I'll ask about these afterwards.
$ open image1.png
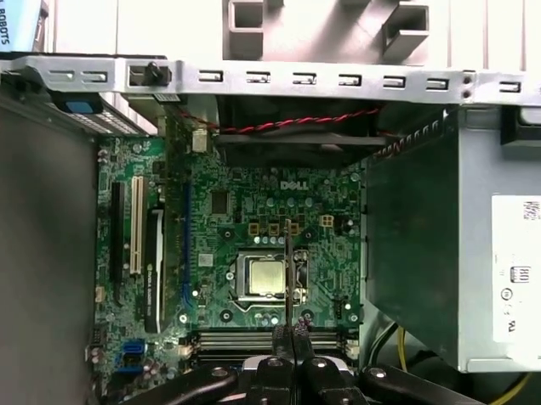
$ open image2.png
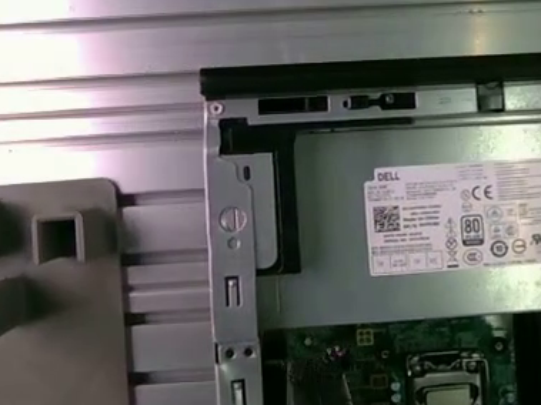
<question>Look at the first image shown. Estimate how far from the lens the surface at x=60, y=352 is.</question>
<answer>25.5 cm</answer>
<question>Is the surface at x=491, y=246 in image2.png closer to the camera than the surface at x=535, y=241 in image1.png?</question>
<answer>no</answer>
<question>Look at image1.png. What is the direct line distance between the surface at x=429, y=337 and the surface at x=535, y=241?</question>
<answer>8.1 cm</answer>
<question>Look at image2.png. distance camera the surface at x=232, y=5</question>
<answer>37.4 cm</answer>
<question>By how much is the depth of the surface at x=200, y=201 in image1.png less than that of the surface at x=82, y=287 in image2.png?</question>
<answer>6.5 cm</answer>
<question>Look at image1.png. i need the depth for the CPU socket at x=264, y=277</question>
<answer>30.6 cm</answer>
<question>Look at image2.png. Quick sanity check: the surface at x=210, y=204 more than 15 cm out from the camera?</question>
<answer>yes</answer>
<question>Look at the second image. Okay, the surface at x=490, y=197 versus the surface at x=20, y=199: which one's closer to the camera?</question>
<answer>the surface at x=490, y=197</answer>
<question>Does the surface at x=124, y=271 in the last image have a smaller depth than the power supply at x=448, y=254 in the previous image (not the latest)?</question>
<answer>no</answer>
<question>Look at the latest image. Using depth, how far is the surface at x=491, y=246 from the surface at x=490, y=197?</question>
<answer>1.9 cm</answer>
